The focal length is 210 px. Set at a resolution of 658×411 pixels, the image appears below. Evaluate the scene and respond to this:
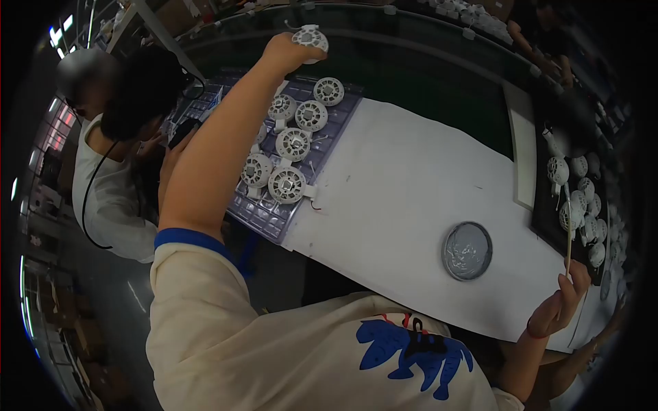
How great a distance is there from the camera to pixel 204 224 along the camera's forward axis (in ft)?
0.70

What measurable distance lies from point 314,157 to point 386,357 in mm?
350

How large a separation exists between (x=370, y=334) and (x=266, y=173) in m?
0.30

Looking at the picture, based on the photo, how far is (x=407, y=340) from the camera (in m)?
0.19

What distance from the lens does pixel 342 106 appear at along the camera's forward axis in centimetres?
42.2

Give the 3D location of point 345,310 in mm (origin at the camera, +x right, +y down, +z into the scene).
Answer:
(32, 151, 272)

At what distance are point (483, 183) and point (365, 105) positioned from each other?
11.56 inches

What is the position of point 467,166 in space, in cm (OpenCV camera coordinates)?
(28.1, -7.2, 33.4)

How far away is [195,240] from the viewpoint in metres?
0.18

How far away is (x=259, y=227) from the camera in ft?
1.25

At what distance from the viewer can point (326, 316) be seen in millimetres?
234

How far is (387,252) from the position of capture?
0.33 m

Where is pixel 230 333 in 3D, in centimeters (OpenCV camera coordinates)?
(-7.4, 10.4, 13.4)

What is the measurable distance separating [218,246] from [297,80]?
0.45m

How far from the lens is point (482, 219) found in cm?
29.4

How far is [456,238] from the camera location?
0.29m

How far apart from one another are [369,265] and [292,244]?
14.1 cm

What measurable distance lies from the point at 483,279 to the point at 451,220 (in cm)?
12.0
